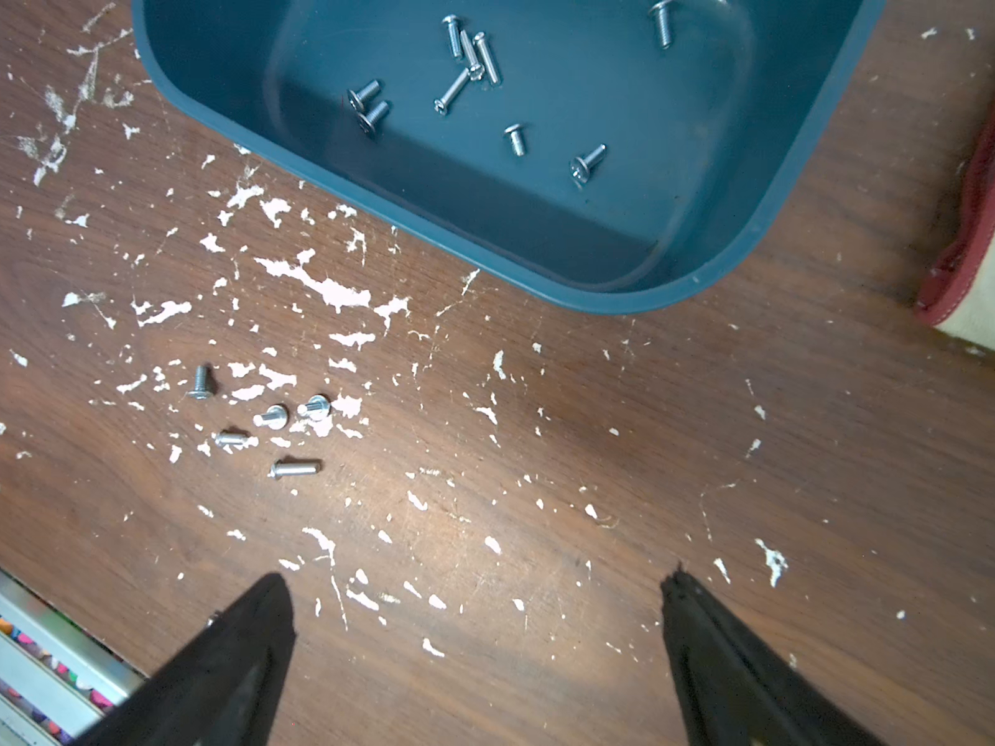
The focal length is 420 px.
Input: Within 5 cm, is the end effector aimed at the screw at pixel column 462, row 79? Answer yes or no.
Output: No
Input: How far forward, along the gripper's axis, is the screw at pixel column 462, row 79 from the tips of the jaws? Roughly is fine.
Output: 17 cm
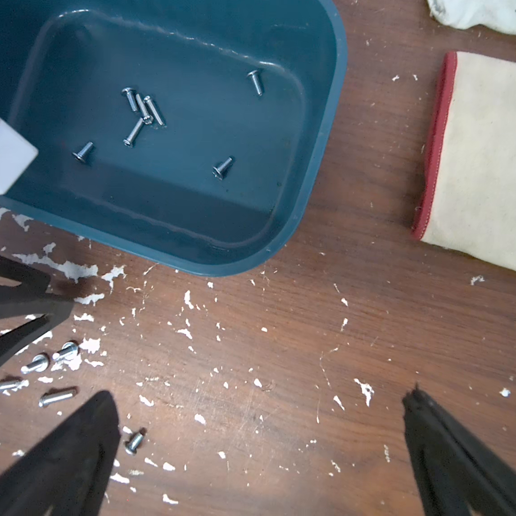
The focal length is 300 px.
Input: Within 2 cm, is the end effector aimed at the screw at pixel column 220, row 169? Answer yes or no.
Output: No
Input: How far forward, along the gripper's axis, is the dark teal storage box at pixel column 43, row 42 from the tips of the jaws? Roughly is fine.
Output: 21 cm
